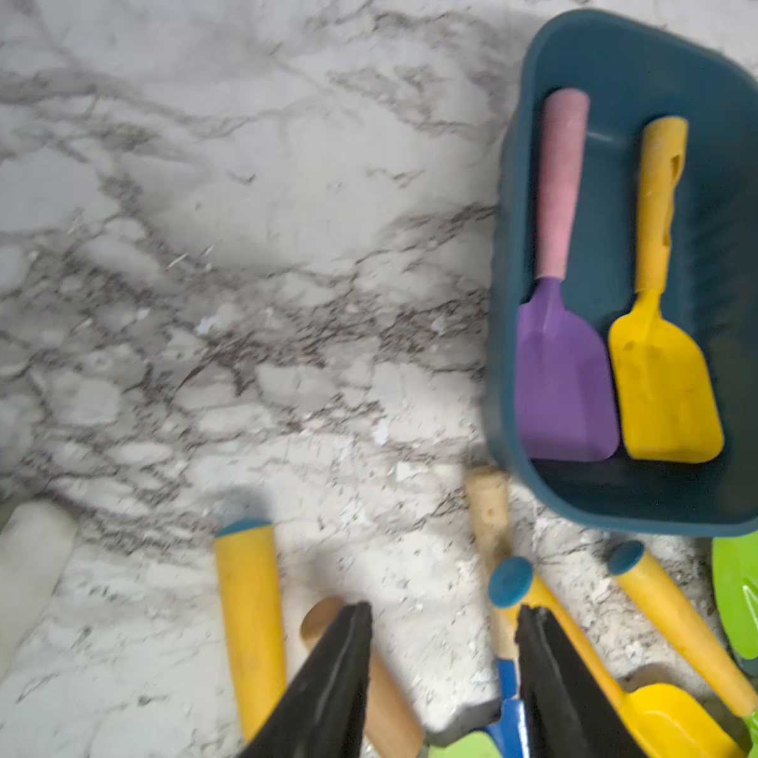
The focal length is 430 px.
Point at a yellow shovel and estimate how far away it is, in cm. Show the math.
Pixel: (666, 398)
Edges: (640, 164), (674, 461)
Apparent size = √((674 - 640)² + (461 - 164)²) = 299 px
Physical size ≈ 17.6 cm
Distance from the camera = focal length × physical size / apparent size = 430 × 17.6 / 299 = 25.3 cm
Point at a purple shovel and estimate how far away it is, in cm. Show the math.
Pixel: (565, 383)
Edges: (541, 134), (571, 460)
Apparent size = √((571 - 541)² + (460 - 134)²) = 327 px
Physical size ≈ 18.1 cm
Distance from the camera = focal length × physical size / apparent size = 430 × 18.1 / 327 = 23.8 cm
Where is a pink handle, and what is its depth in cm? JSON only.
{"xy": [565, 108], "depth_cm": 24.4}
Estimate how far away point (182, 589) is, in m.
0.201
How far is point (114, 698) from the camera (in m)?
0.189
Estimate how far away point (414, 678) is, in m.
0.221
